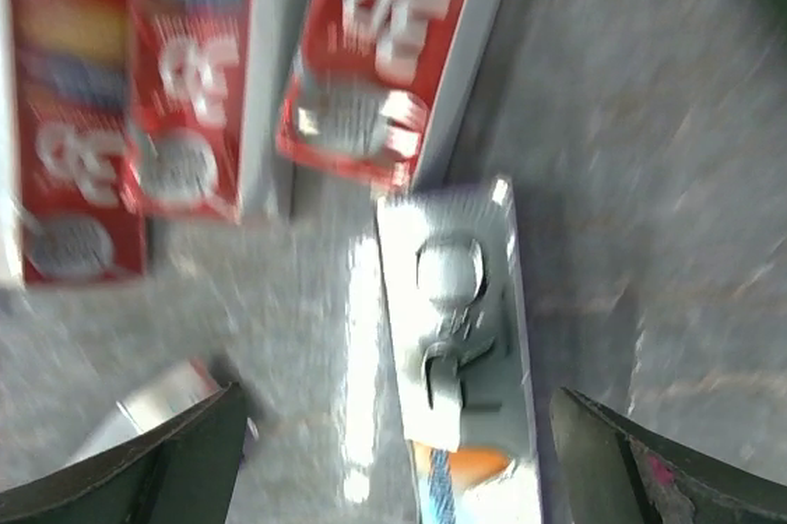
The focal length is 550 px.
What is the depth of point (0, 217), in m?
0.211
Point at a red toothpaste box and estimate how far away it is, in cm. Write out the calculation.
Position in the image: (389, 56)
Opposite edges: (299, 49), (467, 95)
Size in the image = sqrt((467 - 299)**2 + (95 - 49)**2) = 174 px
Physical size ~ 6.3 cm
Depth = focal length * physical size / size in the image = 550 * 6.3 / 174 = 19.9 cm
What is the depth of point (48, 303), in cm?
28.7
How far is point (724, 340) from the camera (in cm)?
20.2
